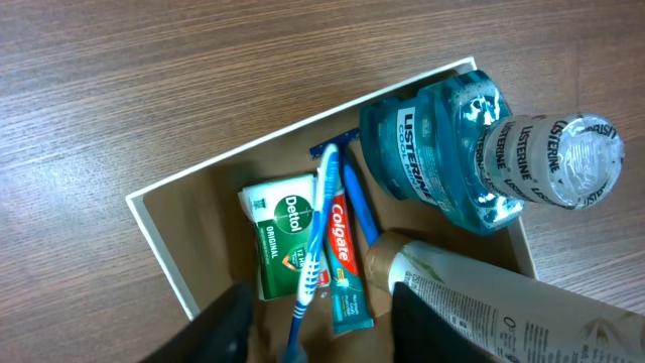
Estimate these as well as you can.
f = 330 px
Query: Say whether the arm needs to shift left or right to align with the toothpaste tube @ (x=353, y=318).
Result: Right.
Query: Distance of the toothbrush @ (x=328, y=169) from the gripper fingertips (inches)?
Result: 6.1 in.
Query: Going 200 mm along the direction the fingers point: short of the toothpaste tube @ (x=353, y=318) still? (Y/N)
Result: N.
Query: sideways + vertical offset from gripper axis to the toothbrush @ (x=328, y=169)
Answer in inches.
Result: 0.1 in to the right, 1.1 in down.
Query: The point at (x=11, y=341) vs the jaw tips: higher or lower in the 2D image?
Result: Lower.
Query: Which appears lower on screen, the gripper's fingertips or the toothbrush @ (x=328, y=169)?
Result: The gripper's fingertips.
